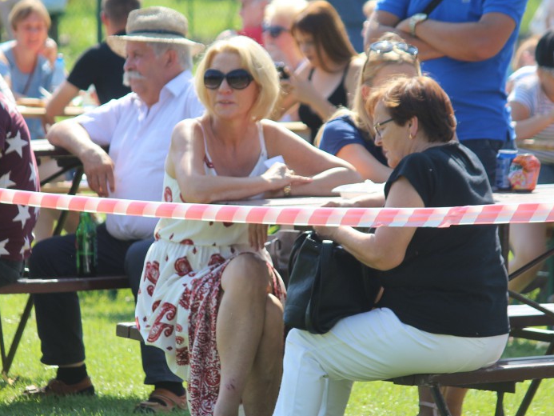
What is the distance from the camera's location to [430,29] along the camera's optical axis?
985 cm

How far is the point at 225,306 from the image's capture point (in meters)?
7.84

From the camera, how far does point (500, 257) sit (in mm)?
7212

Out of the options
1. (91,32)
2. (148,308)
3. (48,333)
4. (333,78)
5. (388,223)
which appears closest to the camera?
(388,223)

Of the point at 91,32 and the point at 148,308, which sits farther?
the point at 91,32

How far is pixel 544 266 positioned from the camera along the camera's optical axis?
14.7 metres

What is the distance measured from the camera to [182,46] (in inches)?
422

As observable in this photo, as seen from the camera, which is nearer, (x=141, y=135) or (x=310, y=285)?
(x=310, y=285)

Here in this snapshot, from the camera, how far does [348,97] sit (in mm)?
12451

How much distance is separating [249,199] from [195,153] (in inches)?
14.2

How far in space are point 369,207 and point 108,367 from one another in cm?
420

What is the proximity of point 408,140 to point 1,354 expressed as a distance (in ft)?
14.4

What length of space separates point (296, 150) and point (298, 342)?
72.6 inches

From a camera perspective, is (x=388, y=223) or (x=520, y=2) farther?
(x=520, y=2)

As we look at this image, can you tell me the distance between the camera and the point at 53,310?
10.3m

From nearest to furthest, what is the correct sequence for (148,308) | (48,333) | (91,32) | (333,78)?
1. (148,308)
2. (48,333)
3. (333,78)
4. (91,32)

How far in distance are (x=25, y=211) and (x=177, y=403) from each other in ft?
3.63

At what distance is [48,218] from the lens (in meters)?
14.9

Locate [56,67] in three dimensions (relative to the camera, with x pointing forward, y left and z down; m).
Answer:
(18.25, 1.82, -1.16)

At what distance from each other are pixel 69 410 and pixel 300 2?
8.25 metres

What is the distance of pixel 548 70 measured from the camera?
13.5 m

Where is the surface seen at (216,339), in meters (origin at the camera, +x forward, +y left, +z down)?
(7.97, 0.22, 0.47)

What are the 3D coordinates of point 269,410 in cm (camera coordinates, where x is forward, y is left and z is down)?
(799, 3, 73)
